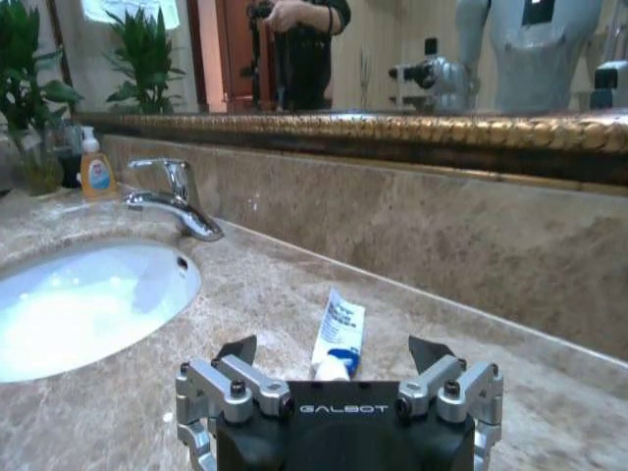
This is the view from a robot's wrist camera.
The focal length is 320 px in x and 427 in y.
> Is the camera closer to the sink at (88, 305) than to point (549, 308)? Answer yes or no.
No.
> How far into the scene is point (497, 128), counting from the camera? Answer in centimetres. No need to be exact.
Looks like 34 centimetres.
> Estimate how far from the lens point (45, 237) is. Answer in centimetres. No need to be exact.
It's 67 centimetres away.
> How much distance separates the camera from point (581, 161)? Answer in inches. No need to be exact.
Somewhere near 12 inches.
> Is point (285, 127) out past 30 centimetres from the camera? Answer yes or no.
Yes.
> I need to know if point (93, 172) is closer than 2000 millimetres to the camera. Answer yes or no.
Yes.
